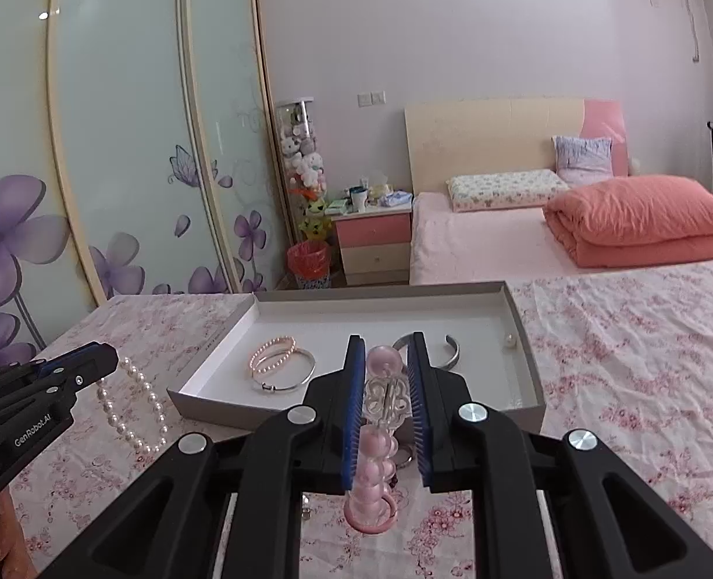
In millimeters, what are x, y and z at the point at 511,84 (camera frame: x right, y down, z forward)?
(960, -1279, 1830)

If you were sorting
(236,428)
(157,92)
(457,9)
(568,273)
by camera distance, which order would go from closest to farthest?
(236,428)
(568,273)
(157,92)
(457,9)

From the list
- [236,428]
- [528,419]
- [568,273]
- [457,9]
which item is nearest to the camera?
[528,419]

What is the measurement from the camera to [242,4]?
1669mm

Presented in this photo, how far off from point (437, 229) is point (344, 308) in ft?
4.083

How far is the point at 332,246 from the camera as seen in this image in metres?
2.272

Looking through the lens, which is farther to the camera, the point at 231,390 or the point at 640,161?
the point at 640,161

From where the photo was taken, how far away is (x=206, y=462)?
64 millimetres

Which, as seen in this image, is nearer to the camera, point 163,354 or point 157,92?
point 163,354

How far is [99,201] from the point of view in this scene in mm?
959

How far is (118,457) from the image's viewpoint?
26.3 centimetres

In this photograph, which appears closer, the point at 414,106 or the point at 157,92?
the point at 157,92

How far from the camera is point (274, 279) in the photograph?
2.251 m

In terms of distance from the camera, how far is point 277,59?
2.010 m

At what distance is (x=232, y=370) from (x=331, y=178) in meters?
2.115

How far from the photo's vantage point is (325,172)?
2317 mm

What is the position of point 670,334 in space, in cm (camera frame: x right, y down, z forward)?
(33.4, 6.0, 27.5)

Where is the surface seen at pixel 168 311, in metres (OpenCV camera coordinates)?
(-0.318, 0.043, 0.549)

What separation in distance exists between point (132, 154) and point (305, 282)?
4.183 ft

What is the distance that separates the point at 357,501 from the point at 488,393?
203 mm

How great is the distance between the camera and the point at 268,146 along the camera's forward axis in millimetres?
2193

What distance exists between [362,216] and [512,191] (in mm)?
848

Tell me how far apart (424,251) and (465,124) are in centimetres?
107.9
